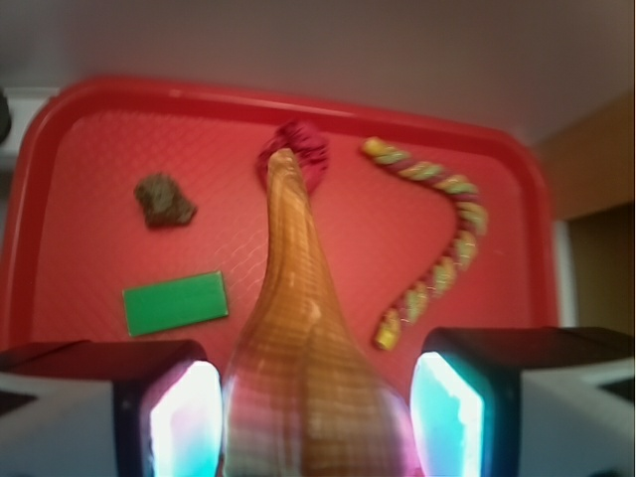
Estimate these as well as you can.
Input: Give a pixel on the red tray, and its distance along the optical axis in cm.
Output: (90, 100), 22.2 centimeters
Input: What's the distance from my viewpoint to the point at (381, 110) in cm? Digits only.
Output: 26.3
